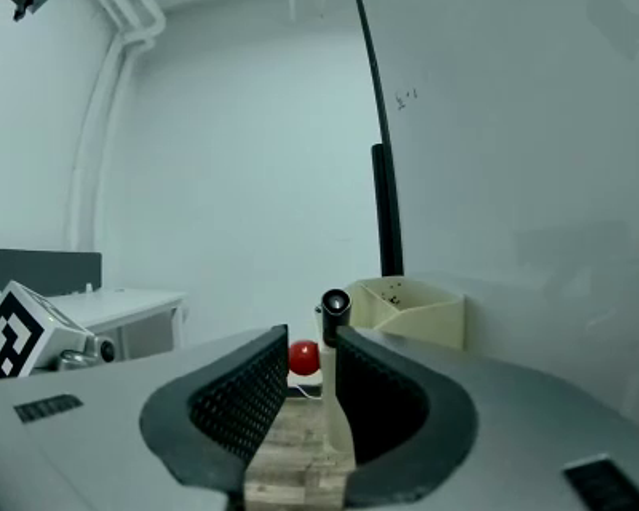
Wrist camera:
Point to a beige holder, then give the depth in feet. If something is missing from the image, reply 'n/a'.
(422, 308), 0.5 feet
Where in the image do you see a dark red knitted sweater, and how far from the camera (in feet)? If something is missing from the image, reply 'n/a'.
n/a
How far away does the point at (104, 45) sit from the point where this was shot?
About 3.4 feet.
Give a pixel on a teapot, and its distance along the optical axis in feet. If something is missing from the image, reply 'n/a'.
n/a
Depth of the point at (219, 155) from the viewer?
About 5.2 feet.
